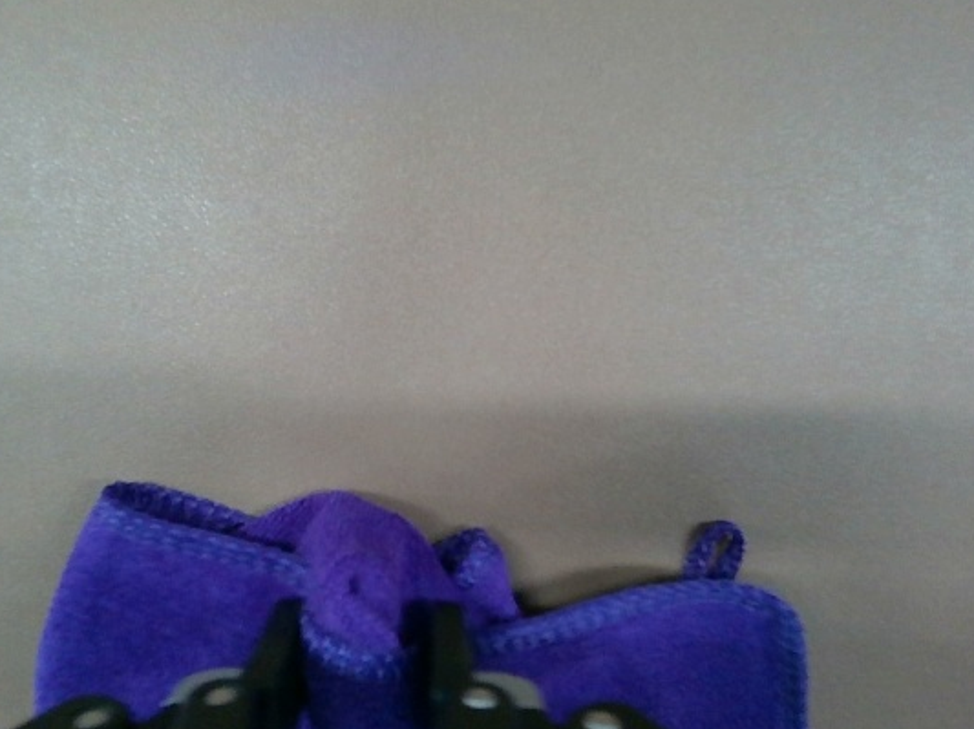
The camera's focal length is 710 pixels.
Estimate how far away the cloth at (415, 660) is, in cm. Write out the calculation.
Physical size ≈ 16.3 cm
Edges: (41, 644), (805, 677)
Apparent size = √((805 − 41)² + (677 − 644)²) = 765 px
Depth = focal length × physical size / apparent size = 710 × 16.3 / 765 = 15.1 cm
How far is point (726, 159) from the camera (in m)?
0.158
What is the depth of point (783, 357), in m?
0.161
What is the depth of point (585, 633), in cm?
15.0
